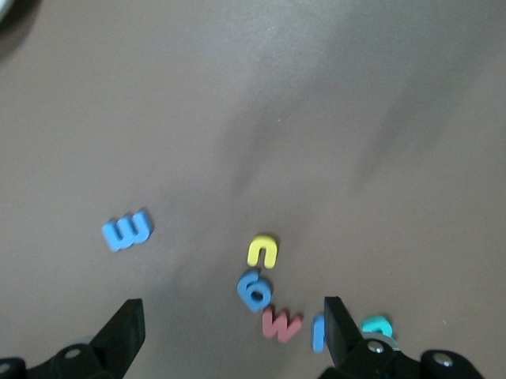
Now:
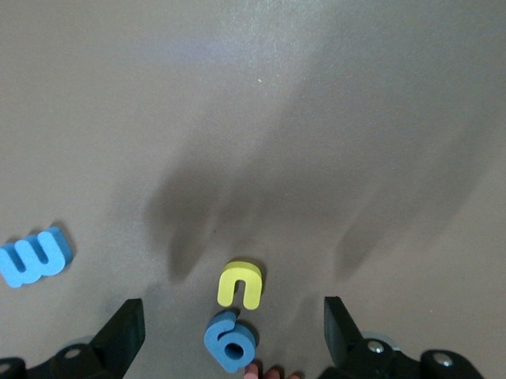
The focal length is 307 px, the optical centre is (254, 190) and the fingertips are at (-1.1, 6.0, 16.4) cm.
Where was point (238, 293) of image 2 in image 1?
[261, 257]
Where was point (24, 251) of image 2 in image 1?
[123, 227]
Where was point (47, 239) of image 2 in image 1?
[138, 219]
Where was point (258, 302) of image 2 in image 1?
[274, 263]
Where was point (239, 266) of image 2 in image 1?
[262, 238]
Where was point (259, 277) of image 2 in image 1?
[275, 247]
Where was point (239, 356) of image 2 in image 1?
[260, 300]
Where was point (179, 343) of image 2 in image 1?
[219, 291]
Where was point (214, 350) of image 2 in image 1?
[243, 296]
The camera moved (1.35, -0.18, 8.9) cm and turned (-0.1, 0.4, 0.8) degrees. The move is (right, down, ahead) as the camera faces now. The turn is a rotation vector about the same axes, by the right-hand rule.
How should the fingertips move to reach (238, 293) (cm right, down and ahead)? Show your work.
Match in image 1: (261, 257)
Lens distortion: small
With the camera's turn undone = (261, 257) rotated by (0.1, -0.4, -0.8) degrees = (260, 256)
Parallax in y = 256 - 293 = -37 px
Pixels from centre = 256 - 190 = 66 px
Depth = (focal length * move down - pixels from centre * move ahead) / parallax = (307 * (-0.18) - 66 * 8.9) / (-37) = (-55.26 - 587.4) / (-37) = -642.66 / (-37) = 17.4 cm
Right of the camera = (x - centre x) * depth / focal length = (238 - 254) * 17.4 / 307 = -0.9 cm
Down from the camera = (y - centre y) * depth / focal length = (293 - 190) * 17.4 / 307 = 5.8 cm
From the fingertips = (right, down, depth) - fingertips = (-0.9, 5.8, 17.4) - (-1.1, 6.0, 16.4) = (0.2, -0.2, 1.0) cm
Between the fingers? maybe
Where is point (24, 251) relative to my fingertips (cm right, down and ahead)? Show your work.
Match in image 1: (123, 227)
Lens distortion: small
With the camera's turn undone = (123, 227) rotated by (0.1, -0.4, -0.8) degrees = (121, 228)
Parallax in x = 121 - 24 = 97 px
Pixels from centre = 121 - 254 = -133 px
Depth = (focal length * move right - pixels from centre * move ahead) / parallax = (307 * 1.35 - (-133) * 8.9) / 97 = (414.45 - (-1183.7)) / 97 = 1598.15 / 97 = 16.5 cm
Right of the camera ≈ -12.6 cm
Down from the camera ≈ 3.3 cm
From the fingertips = (right, down, depth) - fingertips = (-12.6, 3.3, 16.5) - (-1.1, 6.0, 16.4) = (-11.5, -2.7, 0.1) cm
Between the fingers? no
